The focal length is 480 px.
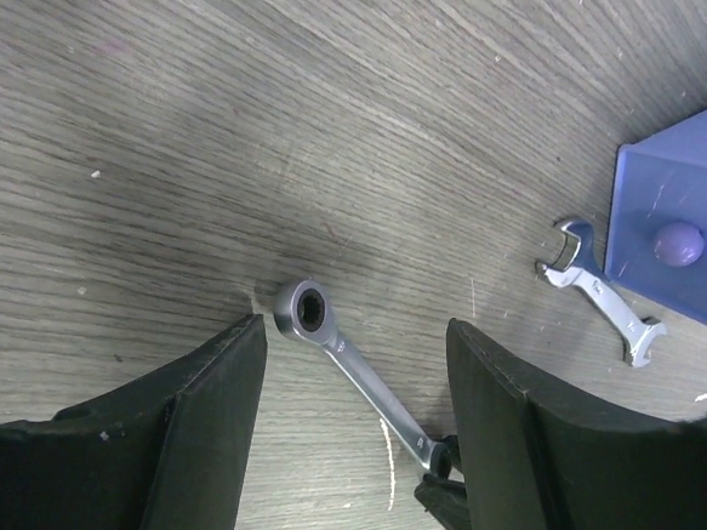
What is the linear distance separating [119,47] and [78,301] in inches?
2.44

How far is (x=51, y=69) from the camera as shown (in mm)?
101

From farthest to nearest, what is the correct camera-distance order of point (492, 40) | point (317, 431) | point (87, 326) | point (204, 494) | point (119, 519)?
point (317, 431), point (492, 40), point (87, 326), point (204, 494), point (119, 519)

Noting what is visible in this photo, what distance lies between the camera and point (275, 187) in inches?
5.37

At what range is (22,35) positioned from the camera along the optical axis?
0.316 feet

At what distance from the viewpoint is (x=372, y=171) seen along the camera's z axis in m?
0.15

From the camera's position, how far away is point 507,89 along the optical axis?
6.57 inches

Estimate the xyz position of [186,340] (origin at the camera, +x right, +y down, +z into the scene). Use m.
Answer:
(-0.049, 0.022, 0.140)

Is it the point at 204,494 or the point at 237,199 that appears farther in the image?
the point at 237,199

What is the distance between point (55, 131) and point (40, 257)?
0.03 meters

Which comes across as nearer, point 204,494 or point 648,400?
point 204,494

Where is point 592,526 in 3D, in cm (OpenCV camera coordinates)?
(3.2, 3.5, 6.2)

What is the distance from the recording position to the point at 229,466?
0.366 feet

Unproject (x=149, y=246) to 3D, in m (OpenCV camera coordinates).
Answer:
(-0.053, -0.005, 0.125)

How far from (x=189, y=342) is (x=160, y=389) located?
55 mm

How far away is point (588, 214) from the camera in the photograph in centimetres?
22.2

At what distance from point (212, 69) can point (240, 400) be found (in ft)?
0.27

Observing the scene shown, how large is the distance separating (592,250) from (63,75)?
0.717 ft

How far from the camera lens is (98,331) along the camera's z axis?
0.414ft

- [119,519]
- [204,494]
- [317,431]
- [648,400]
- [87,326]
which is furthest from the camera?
[648,400]

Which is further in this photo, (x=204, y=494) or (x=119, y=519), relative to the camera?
(x=204, y=494)

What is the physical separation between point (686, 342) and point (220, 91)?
0.39 metres

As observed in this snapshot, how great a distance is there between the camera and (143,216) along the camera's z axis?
121 millimetres
